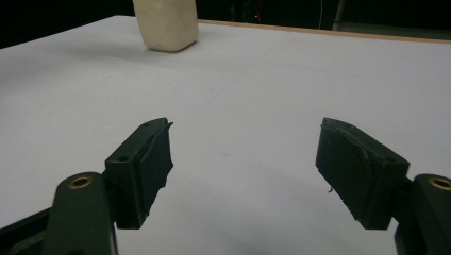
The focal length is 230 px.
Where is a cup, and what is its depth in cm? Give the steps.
Pixel: (166, 22)
Opposite edges: (138, 26), (198, 26)
Size in the image = 198 - 138 = 60 px
Real size: about 9.7 cm
Depth = focal length * real size / size in the image = 230 * 9.7 / 60 = 37.2 cm
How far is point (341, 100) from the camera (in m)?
0.24
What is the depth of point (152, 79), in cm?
31.0
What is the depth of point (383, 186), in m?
0.07
